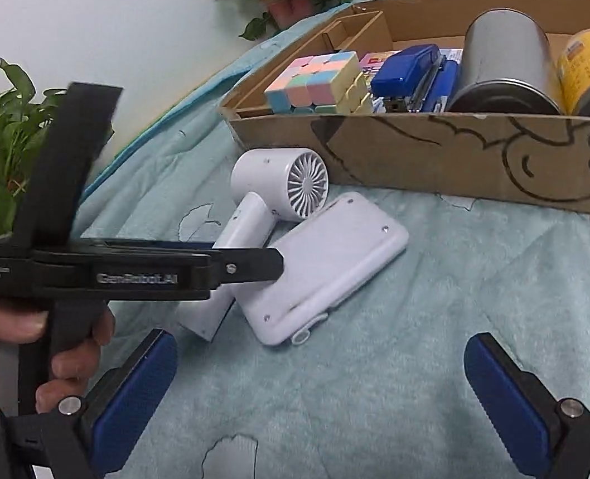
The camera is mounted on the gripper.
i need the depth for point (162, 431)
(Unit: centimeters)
18.0 cm
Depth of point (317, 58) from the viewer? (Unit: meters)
0.244 m
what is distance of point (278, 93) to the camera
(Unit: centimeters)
22.9 cm
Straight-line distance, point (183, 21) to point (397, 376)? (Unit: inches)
42.6 in
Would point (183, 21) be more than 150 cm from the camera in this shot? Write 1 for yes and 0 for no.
0
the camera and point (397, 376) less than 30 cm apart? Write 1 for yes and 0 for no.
1
